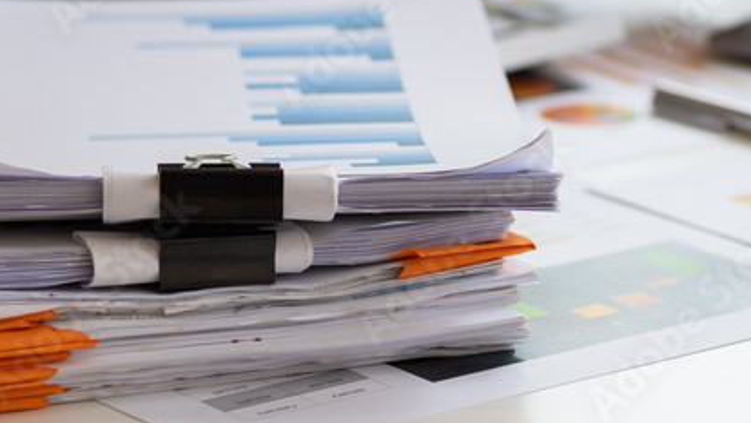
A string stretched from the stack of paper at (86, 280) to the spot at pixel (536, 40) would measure fifteen inches.
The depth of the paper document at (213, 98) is thirty-five inches.
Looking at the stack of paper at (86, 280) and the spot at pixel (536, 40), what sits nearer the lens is the stack of paper at (86, 280).
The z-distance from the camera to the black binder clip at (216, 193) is thirty-one inches.
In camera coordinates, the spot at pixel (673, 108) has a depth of forty-two inches.
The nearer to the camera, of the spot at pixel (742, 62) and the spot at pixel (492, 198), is the spot at pixel (492, 198).
